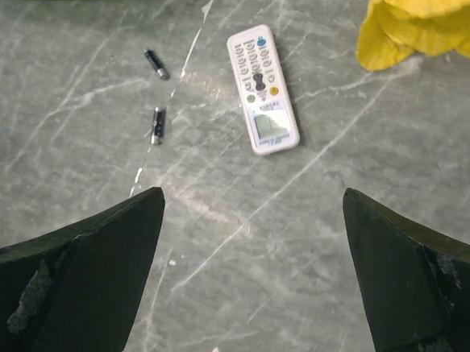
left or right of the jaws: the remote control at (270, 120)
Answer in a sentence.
In the photo, the remote control is found to the right of the gripper.
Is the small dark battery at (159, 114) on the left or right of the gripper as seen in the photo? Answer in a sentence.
Horizontally, the small dark battery at (159, 114) is offset from the gripper to the left.
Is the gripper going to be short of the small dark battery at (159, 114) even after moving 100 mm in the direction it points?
yes
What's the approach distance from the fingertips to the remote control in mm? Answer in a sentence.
Only counting the approach direction, the remote control is forward of the fingertip plane by 150 mm.
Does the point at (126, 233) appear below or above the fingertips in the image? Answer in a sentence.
In the image, the point at (126, 233) is below the fingertips.
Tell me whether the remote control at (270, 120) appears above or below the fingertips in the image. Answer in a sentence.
The remote control at (270, 120) appears above the fingertips in the image.
